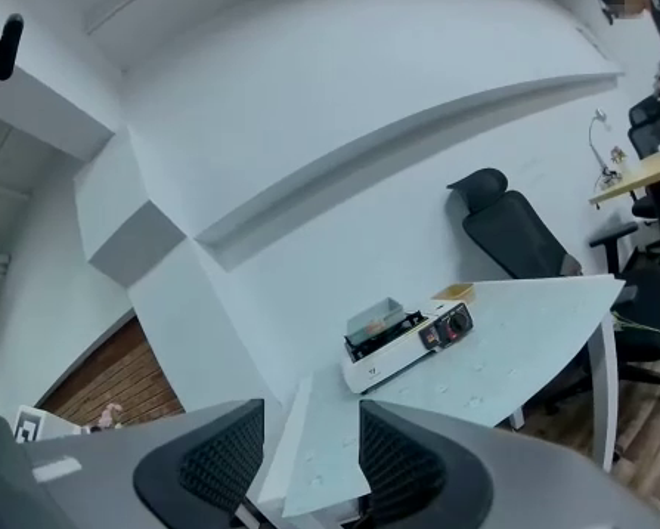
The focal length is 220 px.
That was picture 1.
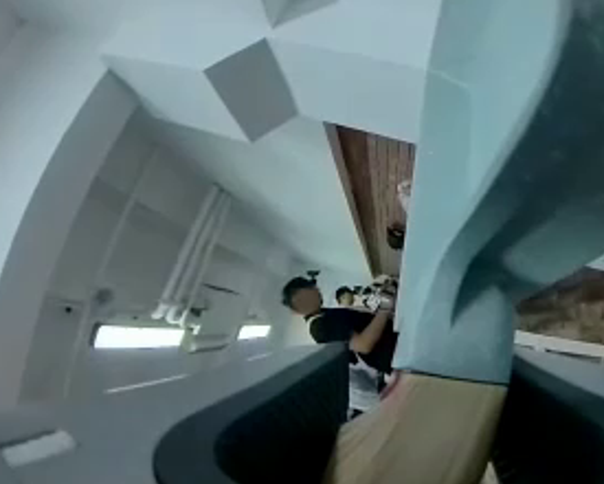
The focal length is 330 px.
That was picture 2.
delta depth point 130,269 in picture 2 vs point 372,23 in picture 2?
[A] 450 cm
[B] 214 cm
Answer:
[B]
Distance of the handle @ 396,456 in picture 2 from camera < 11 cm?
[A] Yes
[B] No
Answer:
[A]
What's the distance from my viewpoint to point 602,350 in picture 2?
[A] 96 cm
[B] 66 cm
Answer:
[A]
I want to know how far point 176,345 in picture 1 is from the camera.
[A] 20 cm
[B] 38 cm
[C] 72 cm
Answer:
[C]
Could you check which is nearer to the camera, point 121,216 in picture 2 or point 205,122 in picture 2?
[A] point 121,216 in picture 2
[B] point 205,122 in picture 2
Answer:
[B]
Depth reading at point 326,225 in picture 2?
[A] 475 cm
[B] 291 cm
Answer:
[B]
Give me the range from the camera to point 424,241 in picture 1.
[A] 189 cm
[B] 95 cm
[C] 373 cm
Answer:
[B]
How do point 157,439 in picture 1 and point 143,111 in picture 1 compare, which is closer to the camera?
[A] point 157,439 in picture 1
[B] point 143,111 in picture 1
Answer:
[A]
